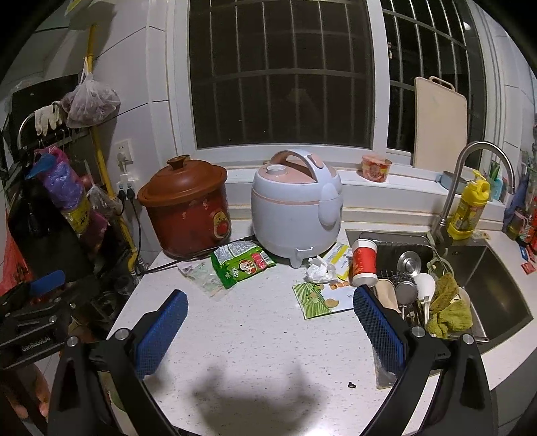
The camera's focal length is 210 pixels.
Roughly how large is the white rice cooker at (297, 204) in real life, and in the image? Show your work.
Physical size ≈ 25.6 cm
Opposite edges: (297, 148), (297, 267)
Size in the image = 267 - 148 = 119 px
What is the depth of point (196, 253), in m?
0.476
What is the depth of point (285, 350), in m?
0.299
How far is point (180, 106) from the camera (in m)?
0.554
